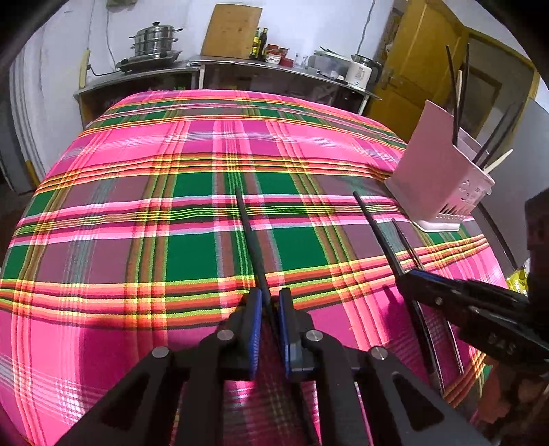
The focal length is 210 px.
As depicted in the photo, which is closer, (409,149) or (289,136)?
(409,149)

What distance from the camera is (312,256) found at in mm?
157

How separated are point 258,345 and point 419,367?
13.9 cm

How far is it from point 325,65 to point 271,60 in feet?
1.21

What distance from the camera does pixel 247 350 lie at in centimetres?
7.4

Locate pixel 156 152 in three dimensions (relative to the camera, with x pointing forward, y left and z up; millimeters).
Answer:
(197, 130, 99)

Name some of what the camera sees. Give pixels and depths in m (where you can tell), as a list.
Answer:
- black chopstick (248, 233): 0.157 m
- plaid tablecloth (137, 206): 0.149 m
- yellow door (419, 51)
- steel pot (154, 39)
- pink utensil basket (436, 172): 0.179 m
- counter (231, 60): 0.800 m

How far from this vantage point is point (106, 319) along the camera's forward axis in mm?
94

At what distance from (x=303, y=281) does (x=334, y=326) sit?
0.04m

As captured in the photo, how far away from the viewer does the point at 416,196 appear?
21.4cm

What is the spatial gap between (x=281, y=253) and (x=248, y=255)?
0.02 meters

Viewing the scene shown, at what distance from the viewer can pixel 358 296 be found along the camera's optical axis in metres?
0.14

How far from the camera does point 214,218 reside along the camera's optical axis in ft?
0.52

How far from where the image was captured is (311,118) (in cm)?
34.8

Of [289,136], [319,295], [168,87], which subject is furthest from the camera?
[168,87]

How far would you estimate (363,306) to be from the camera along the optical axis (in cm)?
13.9

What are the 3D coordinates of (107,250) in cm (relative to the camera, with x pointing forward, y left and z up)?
(12.0, 12.1, -0.8)

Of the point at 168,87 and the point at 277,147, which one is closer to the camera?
the point at 277,147
